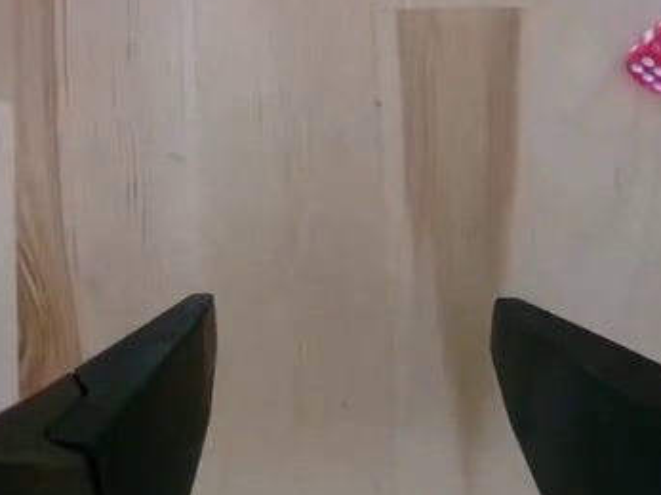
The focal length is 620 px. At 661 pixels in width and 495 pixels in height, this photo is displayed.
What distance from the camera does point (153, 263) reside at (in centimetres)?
14.5

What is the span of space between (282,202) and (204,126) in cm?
2.7

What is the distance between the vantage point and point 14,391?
0.14 m

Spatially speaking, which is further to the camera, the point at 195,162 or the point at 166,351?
the point at 195,162

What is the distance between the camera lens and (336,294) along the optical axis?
149 millimetres

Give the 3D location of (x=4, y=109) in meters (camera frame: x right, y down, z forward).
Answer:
(-0.079, -0.033, 0.144)

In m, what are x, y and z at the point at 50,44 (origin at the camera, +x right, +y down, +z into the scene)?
(-0.069, -0.050, 0.145)

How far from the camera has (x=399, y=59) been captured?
0.501 feet

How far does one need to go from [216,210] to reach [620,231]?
9.9cm

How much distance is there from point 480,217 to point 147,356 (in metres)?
0.10

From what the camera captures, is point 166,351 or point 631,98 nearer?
point 166,351

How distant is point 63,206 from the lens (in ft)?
0.47

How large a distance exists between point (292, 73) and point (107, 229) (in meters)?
0.06

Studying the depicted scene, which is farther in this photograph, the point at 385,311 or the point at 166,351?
the point at 385,311

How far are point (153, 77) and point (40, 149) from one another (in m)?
0.03

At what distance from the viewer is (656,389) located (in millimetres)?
73

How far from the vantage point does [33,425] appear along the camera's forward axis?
63mm

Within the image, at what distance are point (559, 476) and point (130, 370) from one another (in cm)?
6.0

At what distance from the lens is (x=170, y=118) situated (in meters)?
0.15

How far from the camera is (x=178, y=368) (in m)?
0.08

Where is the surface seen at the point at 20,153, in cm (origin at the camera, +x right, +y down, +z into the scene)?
(-7.5, -2.3, 14.4)
